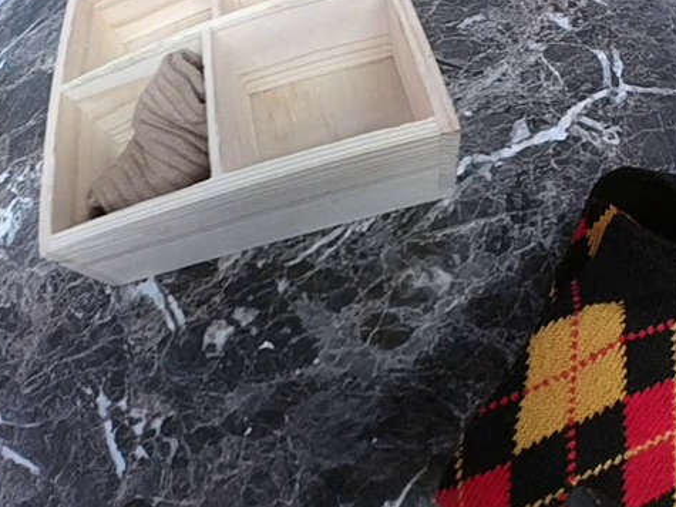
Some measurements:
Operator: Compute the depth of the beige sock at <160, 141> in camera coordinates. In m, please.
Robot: 0.189 m from the camera.
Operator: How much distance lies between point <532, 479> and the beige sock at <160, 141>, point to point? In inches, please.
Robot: About 7.2 in.
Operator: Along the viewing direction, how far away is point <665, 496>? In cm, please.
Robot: About 10.2 cm.
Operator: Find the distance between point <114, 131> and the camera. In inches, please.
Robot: Roughly 8.6 in from the viewpoint.
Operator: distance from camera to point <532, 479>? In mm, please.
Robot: The camera is 123 mm from point <532, 479>.
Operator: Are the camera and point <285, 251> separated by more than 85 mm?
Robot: yes
